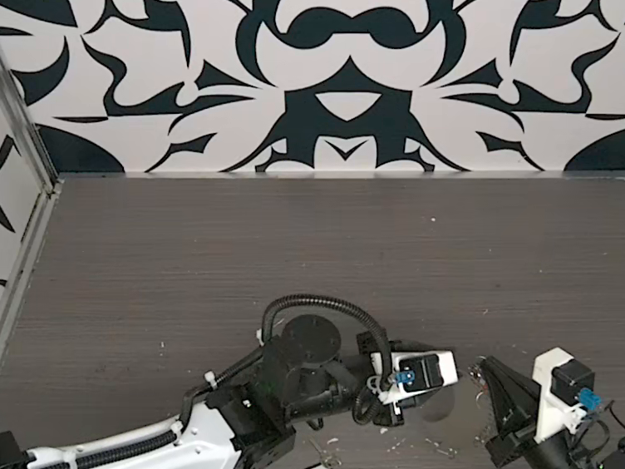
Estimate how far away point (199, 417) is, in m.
0.575
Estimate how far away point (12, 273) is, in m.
1.162
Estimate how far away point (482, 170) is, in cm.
129.1
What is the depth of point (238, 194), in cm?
125.3
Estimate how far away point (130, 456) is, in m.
0.492
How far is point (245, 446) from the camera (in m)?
0.568
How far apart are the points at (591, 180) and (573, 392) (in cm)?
80.4
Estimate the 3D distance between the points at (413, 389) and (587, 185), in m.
0.851
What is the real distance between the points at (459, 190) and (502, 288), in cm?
25.8
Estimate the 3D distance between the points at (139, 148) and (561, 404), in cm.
93.2
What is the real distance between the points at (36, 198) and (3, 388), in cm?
44.6
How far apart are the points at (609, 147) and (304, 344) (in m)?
0.928
